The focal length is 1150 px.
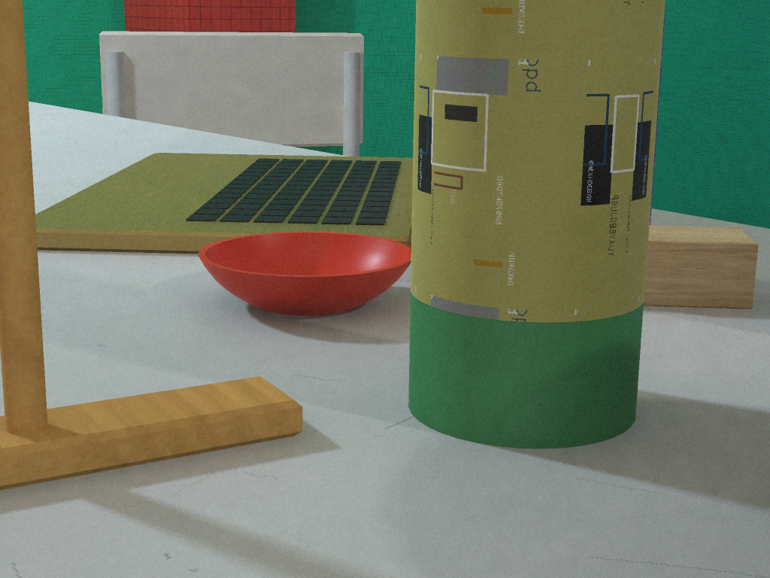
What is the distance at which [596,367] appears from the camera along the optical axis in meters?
0.35

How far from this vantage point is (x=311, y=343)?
0.46 metres

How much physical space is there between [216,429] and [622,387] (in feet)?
0.41

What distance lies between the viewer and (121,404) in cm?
35.0

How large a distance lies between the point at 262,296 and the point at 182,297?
0.198 feet

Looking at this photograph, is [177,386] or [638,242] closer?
[638,242]

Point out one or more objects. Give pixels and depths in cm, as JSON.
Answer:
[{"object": "laptop", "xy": [231, 202], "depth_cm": 70.1}, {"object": "bowl", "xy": [306, 262], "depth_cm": 55.2}]

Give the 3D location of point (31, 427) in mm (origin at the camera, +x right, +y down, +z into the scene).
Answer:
(-100, 39, 325)

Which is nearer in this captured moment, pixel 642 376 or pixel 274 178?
pixel 642 376

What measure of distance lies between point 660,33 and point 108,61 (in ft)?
5.05

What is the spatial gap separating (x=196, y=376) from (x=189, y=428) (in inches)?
3.05

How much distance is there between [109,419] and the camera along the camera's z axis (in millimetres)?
337

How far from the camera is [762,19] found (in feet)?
13.30

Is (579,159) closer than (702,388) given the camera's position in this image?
Yes

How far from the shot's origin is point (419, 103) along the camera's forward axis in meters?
0.35

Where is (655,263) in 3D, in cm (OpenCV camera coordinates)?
(12.1, -1.1, 51.7)

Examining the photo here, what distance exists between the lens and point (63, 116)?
1334 millimetres

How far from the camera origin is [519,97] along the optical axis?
1.074 feet
